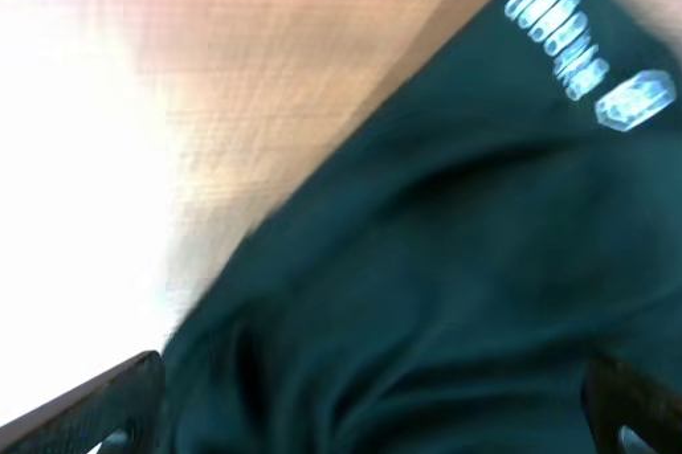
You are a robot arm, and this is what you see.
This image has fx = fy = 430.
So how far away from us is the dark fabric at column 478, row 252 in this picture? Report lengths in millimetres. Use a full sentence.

The distance between the lens and the dark fabric is 160 mm.

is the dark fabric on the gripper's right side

yes

